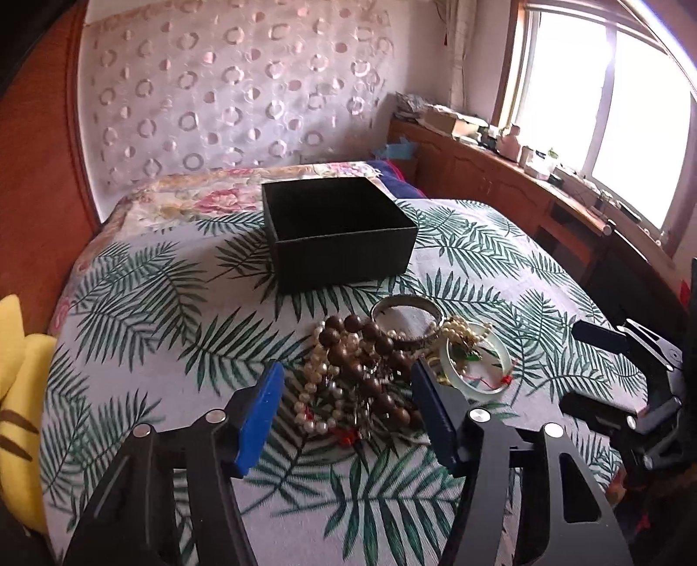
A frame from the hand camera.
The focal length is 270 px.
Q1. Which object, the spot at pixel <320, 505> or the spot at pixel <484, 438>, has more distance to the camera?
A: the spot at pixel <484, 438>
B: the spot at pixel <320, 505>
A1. B

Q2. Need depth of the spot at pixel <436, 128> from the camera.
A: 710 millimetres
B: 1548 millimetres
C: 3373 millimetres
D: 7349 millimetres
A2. B

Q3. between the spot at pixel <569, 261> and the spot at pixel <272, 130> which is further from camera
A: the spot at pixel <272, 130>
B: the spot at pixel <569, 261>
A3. A

